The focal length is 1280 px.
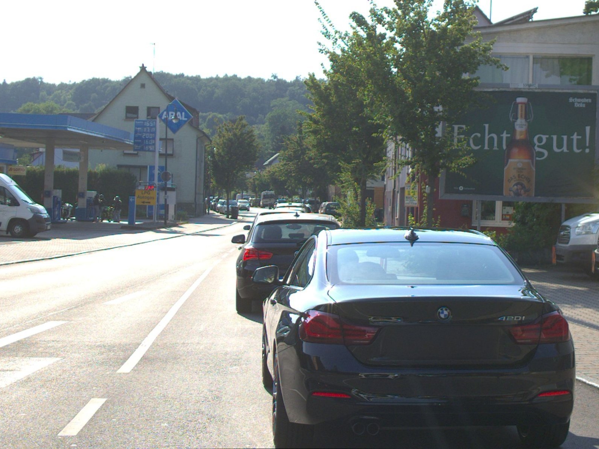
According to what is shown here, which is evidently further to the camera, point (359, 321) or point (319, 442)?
point (319, 442)

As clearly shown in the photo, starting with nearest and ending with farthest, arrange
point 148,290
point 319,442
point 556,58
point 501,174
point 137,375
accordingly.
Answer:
point 319,442 → point 137,375 → point 148,290 → point 501,174 → point 556,58

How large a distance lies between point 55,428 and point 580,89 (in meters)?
24.1

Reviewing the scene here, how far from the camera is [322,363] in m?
6.92

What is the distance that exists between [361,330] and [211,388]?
4.31 metres

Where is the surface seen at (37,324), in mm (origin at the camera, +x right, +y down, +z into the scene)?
(-3368, 1287, 16456)

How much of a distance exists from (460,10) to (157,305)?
1165 cm

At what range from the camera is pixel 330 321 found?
6982mm

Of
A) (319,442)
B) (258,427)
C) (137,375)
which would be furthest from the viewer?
(137,375)

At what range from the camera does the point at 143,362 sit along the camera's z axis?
42.0ft

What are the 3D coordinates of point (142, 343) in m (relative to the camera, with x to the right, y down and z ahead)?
(-1.75, 1.32, 14.30)

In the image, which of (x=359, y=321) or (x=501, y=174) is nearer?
(x=359, y=321)

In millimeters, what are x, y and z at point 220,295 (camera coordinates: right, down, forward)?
(-1353, 1196, 21888)

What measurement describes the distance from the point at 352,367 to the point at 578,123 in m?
25.1

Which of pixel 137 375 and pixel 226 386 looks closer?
pixel 226 386

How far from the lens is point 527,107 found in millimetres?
31011

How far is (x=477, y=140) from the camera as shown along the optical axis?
31.1 meters

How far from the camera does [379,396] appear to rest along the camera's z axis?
6855 mm

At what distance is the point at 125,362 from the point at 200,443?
182 inches

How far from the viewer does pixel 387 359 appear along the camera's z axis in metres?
6.92

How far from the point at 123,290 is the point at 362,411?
16673 millimetres

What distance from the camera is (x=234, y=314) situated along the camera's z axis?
18278 millimetres

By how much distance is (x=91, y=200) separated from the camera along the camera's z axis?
79.6m
